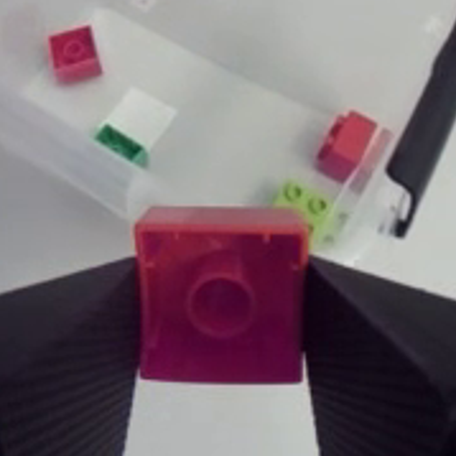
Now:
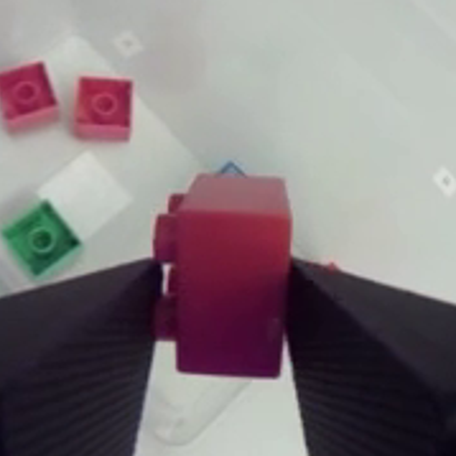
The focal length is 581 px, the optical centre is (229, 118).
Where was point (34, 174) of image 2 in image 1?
[99, 110]
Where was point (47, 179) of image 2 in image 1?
[109, 112]
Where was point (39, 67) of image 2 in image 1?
[81, 29]
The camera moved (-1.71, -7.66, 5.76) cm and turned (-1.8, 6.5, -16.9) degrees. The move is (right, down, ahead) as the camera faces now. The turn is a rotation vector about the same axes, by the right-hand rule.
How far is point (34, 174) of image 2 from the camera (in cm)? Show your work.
Match in image 1: (99, 110)
Lens distortion: too large to triangulate
Depth ≈ 31.8 cm
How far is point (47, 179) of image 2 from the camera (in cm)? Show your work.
Match in image 1: (109, 112)
Lens distortion: too large to triangulate
Depth ≈ 31.8 cm
